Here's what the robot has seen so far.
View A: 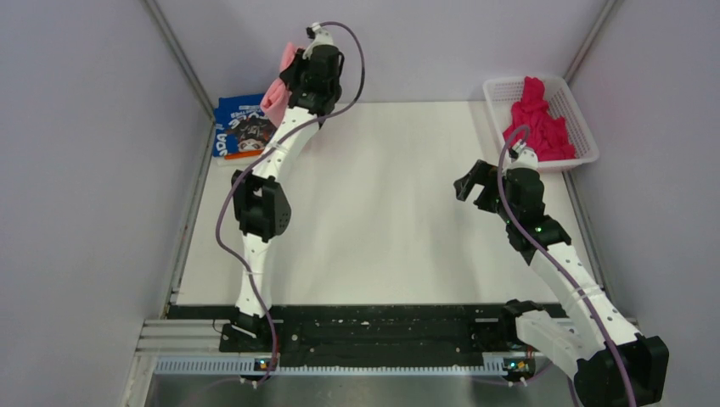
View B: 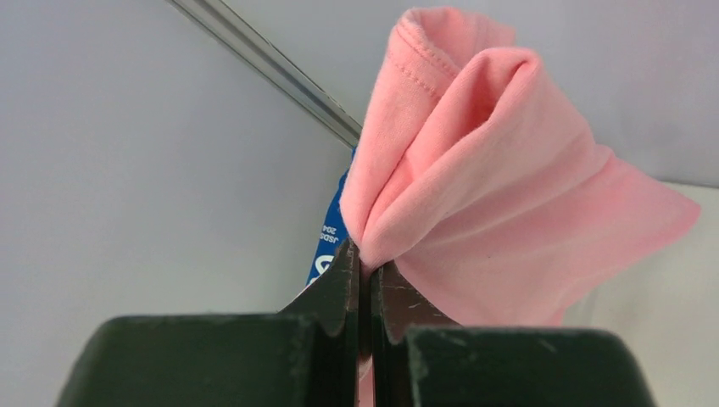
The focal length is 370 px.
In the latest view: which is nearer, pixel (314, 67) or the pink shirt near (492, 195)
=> pink shirt near (492, 195)
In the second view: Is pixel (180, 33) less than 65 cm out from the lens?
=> yes
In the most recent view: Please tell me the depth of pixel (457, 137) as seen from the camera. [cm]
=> 11.5
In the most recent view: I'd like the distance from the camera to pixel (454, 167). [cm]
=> 11.2
